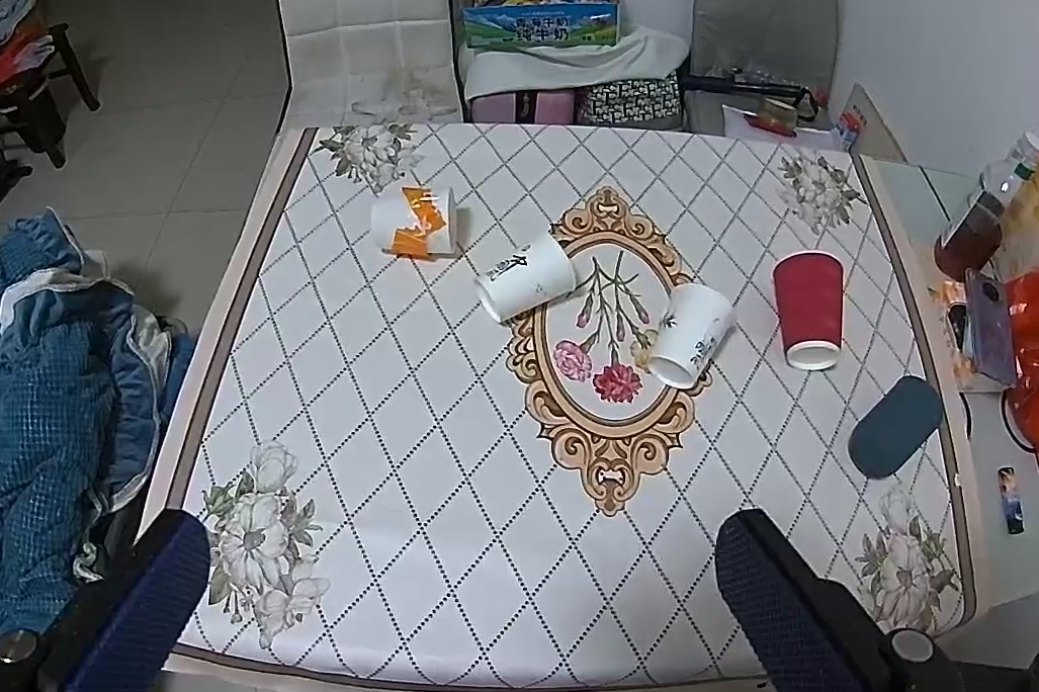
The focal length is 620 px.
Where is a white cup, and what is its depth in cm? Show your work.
Location: (693, 331)
Edges: (670, 386), (709, 287)
Span in pixels = sqrt((709 - 670)^2 + (386 - 287)^2) = 106 px
Physical span ≈ 11.0 cm
Depth = focal length * physical span / span in pixels = 620 * 11.0 / 106 = 64.3 cm
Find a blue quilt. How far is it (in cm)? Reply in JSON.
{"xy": [7, 445], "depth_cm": 85.3}
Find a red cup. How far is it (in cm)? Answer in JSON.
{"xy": [810, 276], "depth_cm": 60.9}
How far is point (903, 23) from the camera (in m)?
0.97
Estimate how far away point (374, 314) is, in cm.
69.2
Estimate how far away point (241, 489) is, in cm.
58.2
